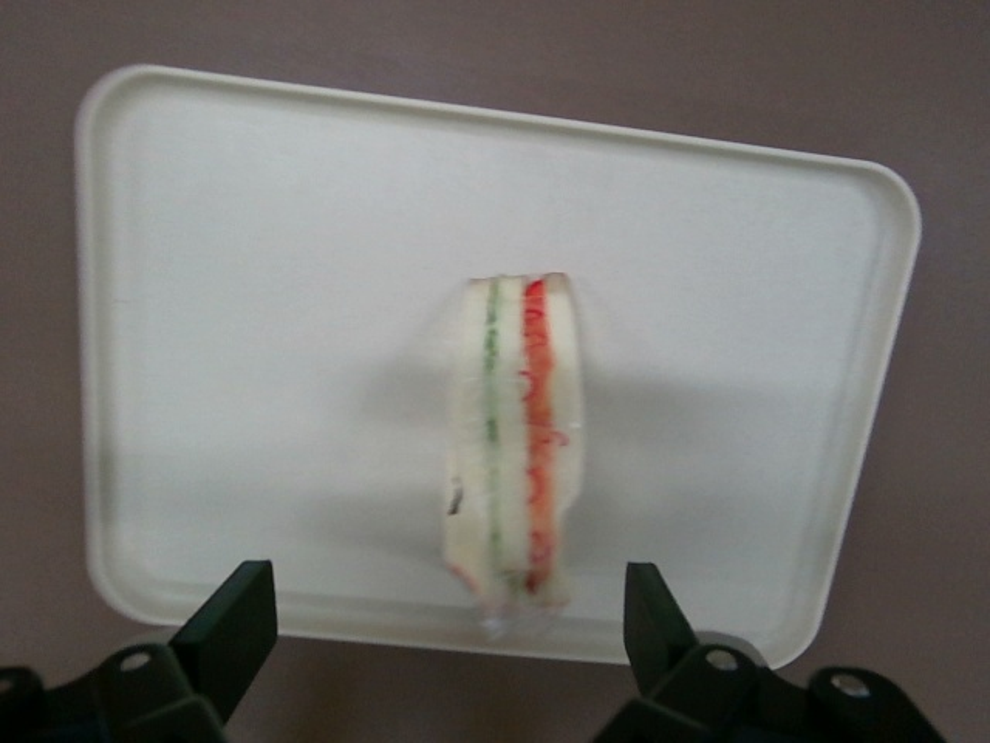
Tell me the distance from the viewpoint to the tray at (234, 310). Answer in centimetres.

28.3 centimetres.

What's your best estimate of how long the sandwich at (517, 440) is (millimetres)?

145 millimetres.

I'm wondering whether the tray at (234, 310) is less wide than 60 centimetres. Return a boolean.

True

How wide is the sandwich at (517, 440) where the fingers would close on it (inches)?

2.1 inches.

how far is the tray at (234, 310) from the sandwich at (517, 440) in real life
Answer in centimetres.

15.4 centimetres.

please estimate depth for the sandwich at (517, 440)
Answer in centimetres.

22.7 centimetres.

